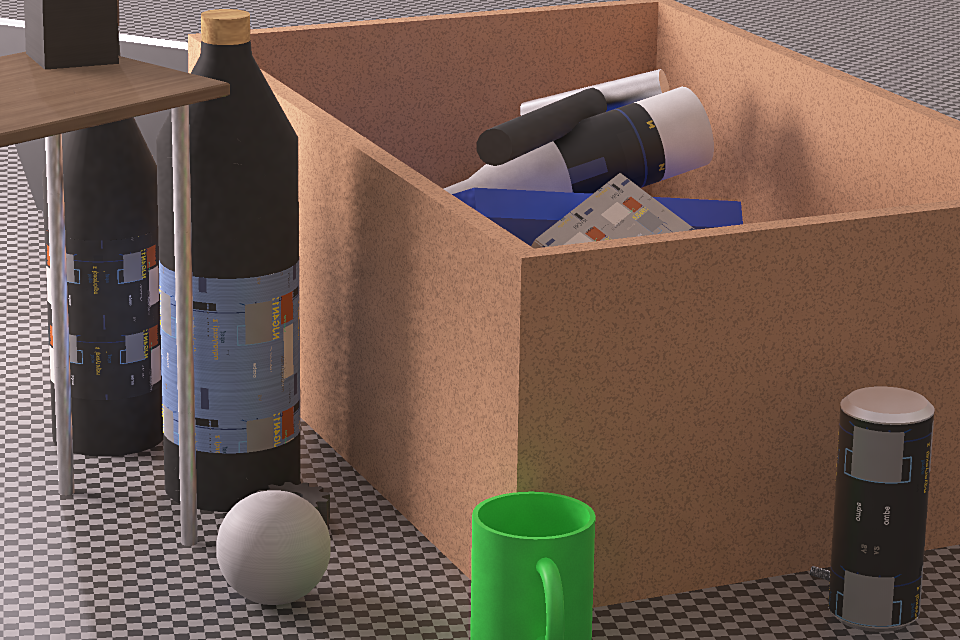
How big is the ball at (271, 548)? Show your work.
Physical span ≈ 6.5 cm
Endpoints: (233, 587), (313, 507)
Span in the image = sqrt((313 - 233)^2 + (587 - 507)^2) = 113 px
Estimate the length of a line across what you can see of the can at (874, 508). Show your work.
Physical span ≈ 5.2 cm
Endpoints: (834, 506), (926, 512)
Span in the image = sqrt((926 - 834)^2 + (512 - 506)^2) = 92 px
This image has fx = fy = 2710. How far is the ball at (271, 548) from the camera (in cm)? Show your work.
Depth = focal length * physical span / span in the image = 2710 * 6.5 / 113 = 155.9 cm
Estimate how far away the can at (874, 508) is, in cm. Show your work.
Depth = focal length * physical span / span in the image = 2710 * 5.2 / 92 = 153.2 cm
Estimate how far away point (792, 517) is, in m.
1.626
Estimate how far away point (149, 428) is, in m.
1.814
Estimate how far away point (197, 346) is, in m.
1.684
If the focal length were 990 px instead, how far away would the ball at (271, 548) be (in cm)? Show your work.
Depth = focal length * physical span / span in the image = 990 * 6.5 / 113 = 56.9 cm
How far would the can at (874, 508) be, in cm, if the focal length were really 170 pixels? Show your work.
Depth = focal length * physical span / span in the image = 170 * 5.2 / 92 = 9.6 cm
